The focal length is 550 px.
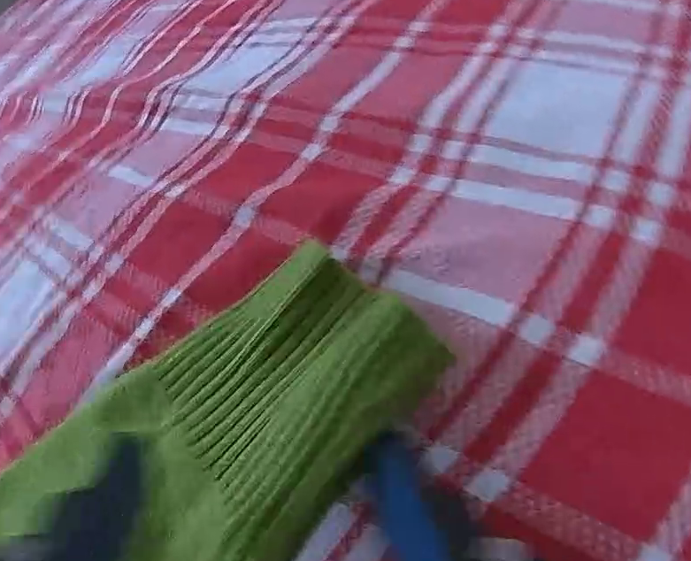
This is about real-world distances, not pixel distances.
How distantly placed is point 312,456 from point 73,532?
0.06 m

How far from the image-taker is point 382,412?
0.12 meters

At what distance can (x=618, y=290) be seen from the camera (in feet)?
0.48

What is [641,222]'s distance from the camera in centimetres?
15.5

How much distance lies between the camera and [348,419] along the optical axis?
12.2 centimetres

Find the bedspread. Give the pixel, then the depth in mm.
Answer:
(648, 225), 154 mm

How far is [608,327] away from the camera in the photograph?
0.465ft

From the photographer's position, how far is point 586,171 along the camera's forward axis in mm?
174

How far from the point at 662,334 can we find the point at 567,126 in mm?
89

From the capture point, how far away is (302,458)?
11.9 cm

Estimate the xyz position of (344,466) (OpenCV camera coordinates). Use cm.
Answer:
(0.1, 4.3, 12.1)

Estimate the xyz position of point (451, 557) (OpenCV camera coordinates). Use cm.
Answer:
(1.8, 4.2, 7.6)

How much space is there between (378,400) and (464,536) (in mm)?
48

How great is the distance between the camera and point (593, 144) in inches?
7.04
